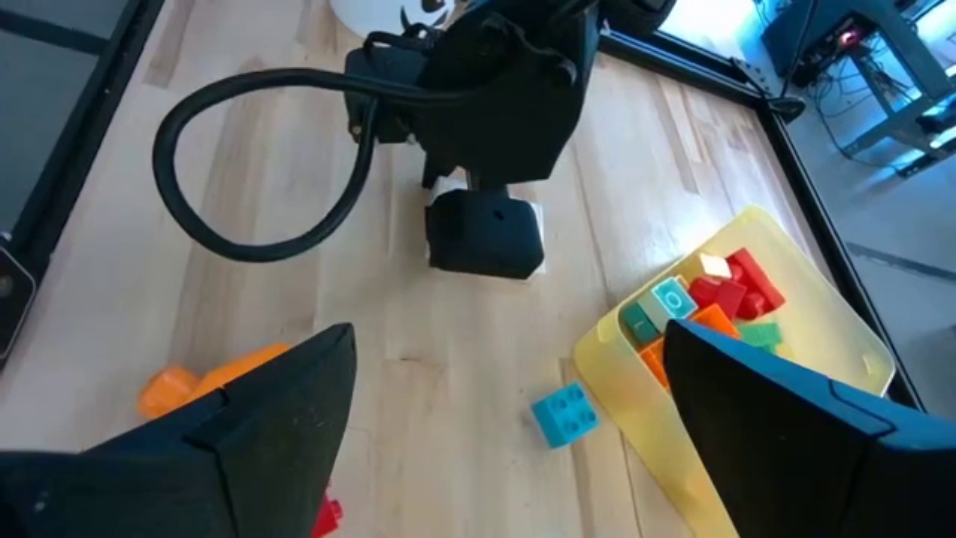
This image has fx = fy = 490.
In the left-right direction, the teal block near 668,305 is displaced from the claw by 138 millimeters right.
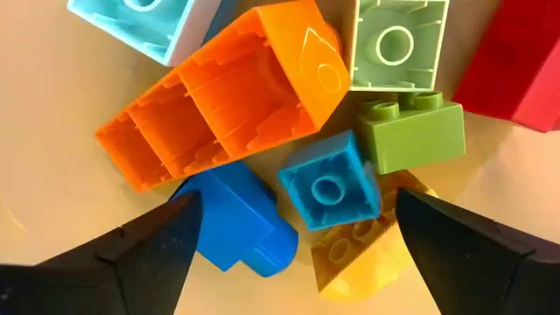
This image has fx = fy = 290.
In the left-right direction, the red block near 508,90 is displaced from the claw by 72 millimeters right.
